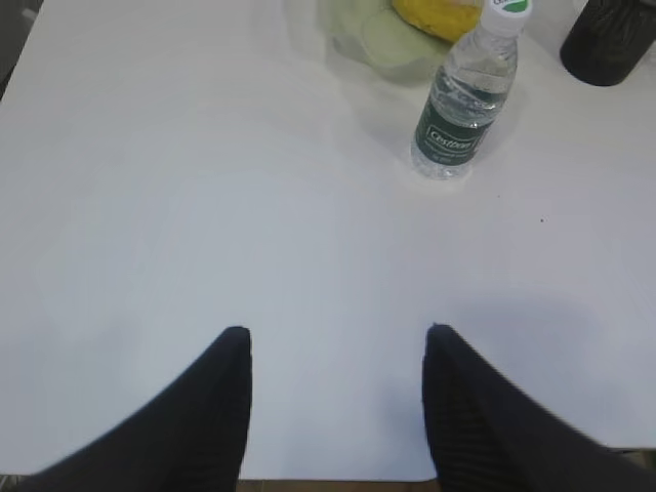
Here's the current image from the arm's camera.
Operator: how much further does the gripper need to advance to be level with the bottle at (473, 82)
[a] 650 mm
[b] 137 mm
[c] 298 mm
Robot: [c]
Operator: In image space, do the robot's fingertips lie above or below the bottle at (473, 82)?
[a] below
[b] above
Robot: [a]
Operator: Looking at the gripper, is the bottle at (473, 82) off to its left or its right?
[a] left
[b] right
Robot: [b]
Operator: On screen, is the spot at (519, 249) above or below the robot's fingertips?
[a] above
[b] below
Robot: [a]
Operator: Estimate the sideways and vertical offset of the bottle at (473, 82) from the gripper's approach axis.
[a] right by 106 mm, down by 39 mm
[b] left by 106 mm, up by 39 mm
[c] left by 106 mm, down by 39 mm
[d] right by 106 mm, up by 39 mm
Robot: [d]
